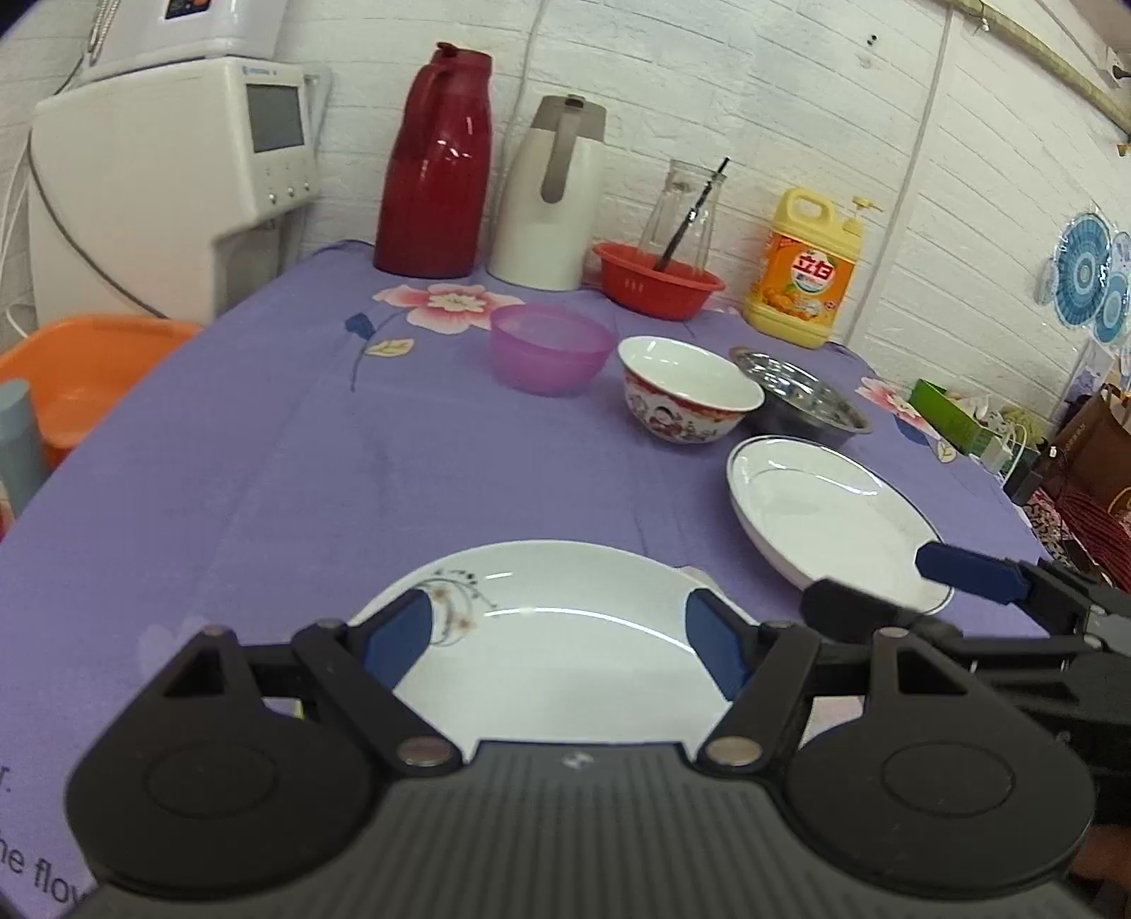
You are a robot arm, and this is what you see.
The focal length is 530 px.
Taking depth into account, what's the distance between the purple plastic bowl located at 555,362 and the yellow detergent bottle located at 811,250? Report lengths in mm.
approx. 536 mm
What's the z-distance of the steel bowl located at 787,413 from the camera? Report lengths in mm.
approx. 390 mm
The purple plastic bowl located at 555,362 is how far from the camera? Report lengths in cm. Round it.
approx. 38 cm
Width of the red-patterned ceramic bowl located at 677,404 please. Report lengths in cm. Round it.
approx. 9 cm
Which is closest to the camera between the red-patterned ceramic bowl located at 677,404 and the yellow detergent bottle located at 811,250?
the red-patterned ceramic bowl
